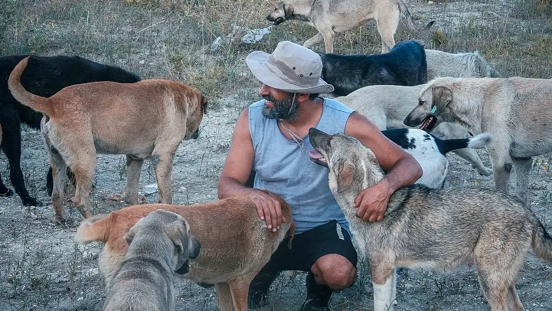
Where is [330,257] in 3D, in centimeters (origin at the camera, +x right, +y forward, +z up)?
(35, 387, -65)

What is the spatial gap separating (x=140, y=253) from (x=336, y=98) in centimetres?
438

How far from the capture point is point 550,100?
5.81m

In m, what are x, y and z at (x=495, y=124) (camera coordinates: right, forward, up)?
(2.12, 5.82, 0.30)

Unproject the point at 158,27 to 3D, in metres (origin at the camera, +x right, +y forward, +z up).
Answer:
(-2.17, 11.20, 2.38)

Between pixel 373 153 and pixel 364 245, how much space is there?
1.90ft

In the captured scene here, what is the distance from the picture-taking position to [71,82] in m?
6.20

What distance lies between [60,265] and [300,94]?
2.41 meters

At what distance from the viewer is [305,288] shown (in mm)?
4672

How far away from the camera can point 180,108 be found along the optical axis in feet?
19.0

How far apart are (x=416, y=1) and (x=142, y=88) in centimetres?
992

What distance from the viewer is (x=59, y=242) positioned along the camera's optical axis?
17.0ft

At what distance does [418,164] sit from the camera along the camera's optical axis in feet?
13.1

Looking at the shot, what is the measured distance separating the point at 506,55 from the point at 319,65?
7.30 m

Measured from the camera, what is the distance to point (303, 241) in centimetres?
407

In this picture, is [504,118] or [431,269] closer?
[431,269]

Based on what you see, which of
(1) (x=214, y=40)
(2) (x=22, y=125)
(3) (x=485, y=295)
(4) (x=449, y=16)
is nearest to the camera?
(3) (x=485, y=295)

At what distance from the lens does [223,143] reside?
24.7ft

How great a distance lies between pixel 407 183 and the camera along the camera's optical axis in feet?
12.7

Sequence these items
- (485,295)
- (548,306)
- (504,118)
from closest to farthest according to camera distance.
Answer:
(485,295) < (548,306) < (504,118)

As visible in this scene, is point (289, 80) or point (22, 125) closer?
point (289, 80)

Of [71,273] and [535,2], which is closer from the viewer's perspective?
[71,273]

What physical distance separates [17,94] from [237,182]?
7.05ft
